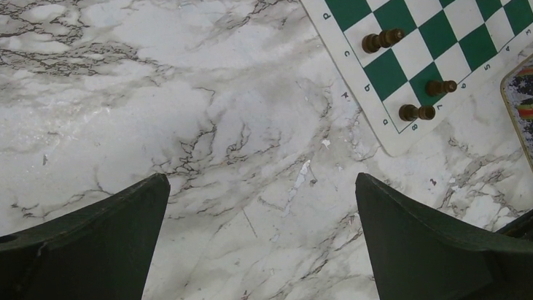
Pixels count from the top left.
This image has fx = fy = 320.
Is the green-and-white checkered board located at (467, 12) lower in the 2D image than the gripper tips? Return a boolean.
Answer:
False.
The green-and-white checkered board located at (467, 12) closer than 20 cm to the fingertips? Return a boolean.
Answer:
False
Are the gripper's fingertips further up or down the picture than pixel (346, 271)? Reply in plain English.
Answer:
The gripper's fingertips are further up in the picture.
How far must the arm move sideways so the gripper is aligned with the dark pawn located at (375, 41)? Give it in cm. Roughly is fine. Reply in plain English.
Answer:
The left/right displacement of the dark pawn located at (375, 41) relative to the tool tip is 9 cm to the right.
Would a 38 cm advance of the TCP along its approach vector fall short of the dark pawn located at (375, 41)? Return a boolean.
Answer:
False
